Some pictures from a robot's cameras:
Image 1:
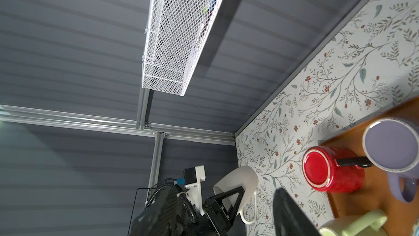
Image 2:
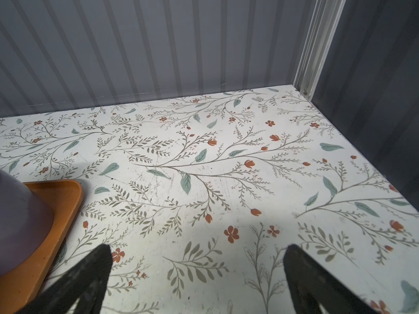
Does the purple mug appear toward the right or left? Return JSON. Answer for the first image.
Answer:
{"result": "right"}
